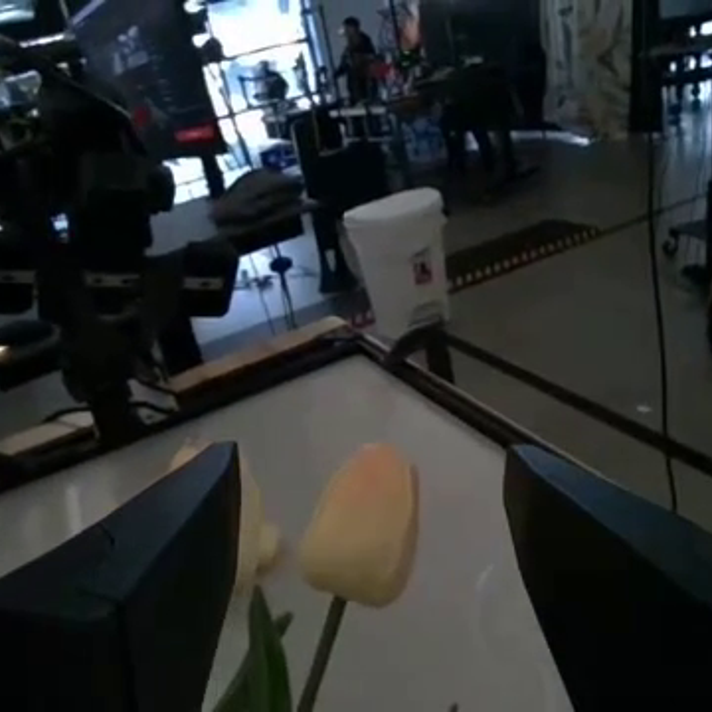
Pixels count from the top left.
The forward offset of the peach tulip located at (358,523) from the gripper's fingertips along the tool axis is 56 millimeters.
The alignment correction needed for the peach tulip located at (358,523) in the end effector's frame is 1 millimeter to the right and 50 millimeters down.
